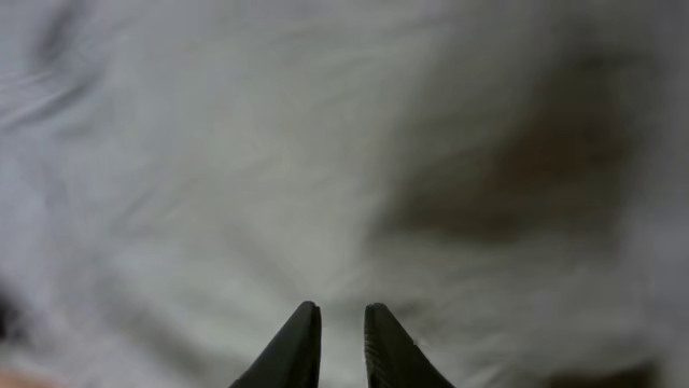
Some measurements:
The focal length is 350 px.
Prompt: I'm trying to aim at the blurred grey cloth at [215, 162] — tell me the sideways and up/down shift.
1: 6 cm right, 2 cm up 2: 6 cm left, 2 cm up
Response: 2

Prompt: Teleop check — nudging the hand 12 cm forward, would it still be short of the blurred grey cloth at [215, 162]?
1: Yes 2: No
Response: 2

